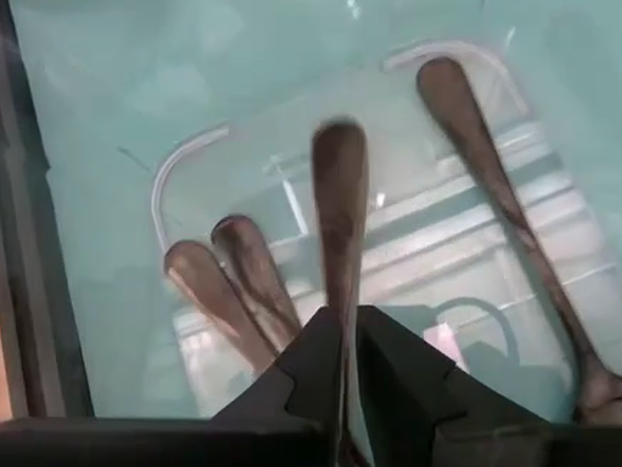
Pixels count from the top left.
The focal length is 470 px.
Prompt: Which would the camera see as farther away: the spot at pixel (224,112) or the spot at pixel (421,321)?
Response: spot at pixel (224,112)

Prompt: Would you say the spot at pixel (186,359) sits under 40 cm away from the camera? Yes or no?
Response: yes

Prompt: Tell me the distance between the camera and the black spoon located at (339,196). (in centimeters) Number only.
Response: 16.8

